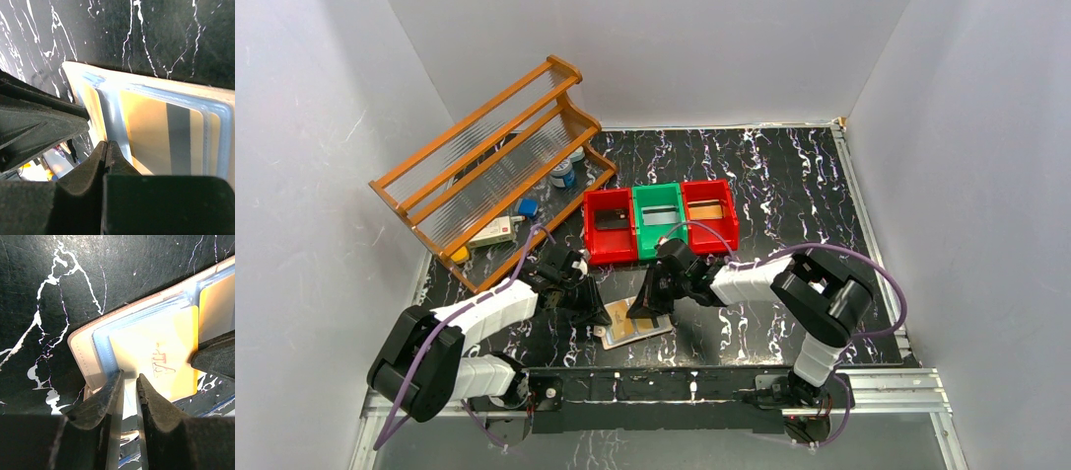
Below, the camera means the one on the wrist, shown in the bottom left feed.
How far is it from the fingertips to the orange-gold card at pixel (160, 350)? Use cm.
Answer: 2.6 cm
